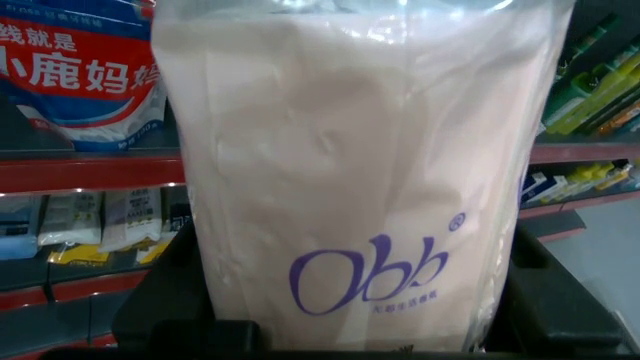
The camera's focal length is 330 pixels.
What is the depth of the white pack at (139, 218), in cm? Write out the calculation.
Physical span ≈ 11.7 cm
Edge pixels: (105, 222), (161, 217)
Span in the image = √((161 − 105)² + (222 − 217)²) = 56 px
Depth = focal length × physical span / span in the image = 330 × 11.7 / 56 = 68.9 cm
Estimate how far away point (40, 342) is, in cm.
86.3
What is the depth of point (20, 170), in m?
0.324
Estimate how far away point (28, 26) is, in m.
0.247
